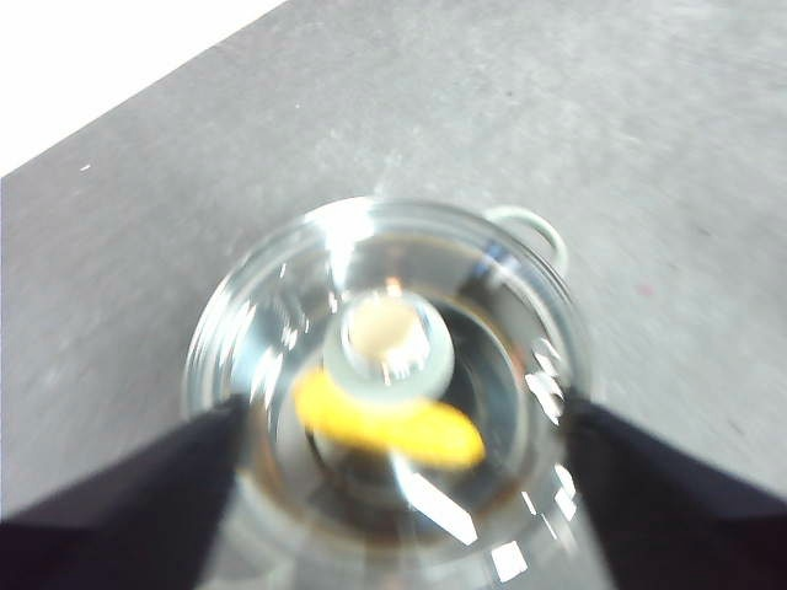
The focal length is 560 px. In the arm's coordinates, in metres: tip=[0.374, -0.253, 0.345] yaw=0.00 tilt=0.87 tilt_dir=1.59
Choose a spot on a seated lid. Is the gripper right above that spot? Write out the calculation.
Seated lid: at (387, 395)
Going straight down, the gripper lands at: (422, 558)
Offset right in the picture ≈ -0.015 m
Offset up in the picture ≈ 0.064 m
Picture right, in the arm's axes = (cos(yaw), sin(yaw)) = (cos(0.00), sin(0.00)) = (1.000, 0.000)
Picture up, in the arm's axes = (-sin(yaw), cos(yaw)) = (0.000, 1.000)
Move = offset right × picture right + offset up × picture up = -0.015 × (1.000, 0.000) + 0.064 × (0.000, 1.000) = (-0.015, 0.064) m
Target = tip + move = (0.374, -0.253) + (-0.015, 0.064) = (0.359, -0.189) m
Distance to move = √((-0.015)² + 0.064²) = 0.066 m
Lined up (within 0.02 m)? 0.066 ≥ 0.02, so no
